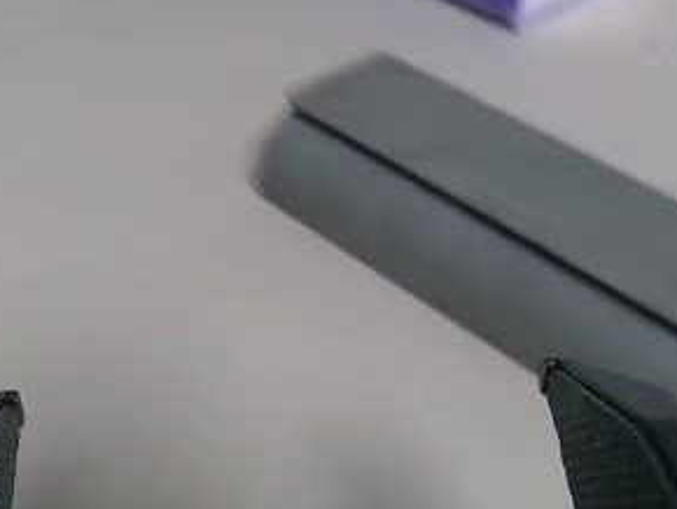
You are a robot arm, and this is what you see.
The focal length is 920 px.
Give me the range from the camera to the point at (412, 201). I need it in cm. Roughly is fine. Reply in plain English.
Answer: Maybe 24 cm.
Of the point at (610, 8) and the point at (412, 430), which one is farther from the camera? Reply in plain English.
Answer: The point at (610, 8) is the farther one.
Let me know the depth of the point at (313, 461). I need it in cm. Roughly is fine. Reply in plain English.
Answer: Roughly 21 cm from the viewpoint.
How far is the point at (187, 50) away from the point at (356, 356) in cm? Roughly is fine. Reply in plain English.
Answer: 15 cm or so.
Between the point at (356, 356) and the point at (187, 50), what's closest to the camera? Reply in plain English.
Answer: The point at (356, 356) sits closer.
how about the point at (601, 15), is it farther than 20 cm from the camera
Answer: Yes
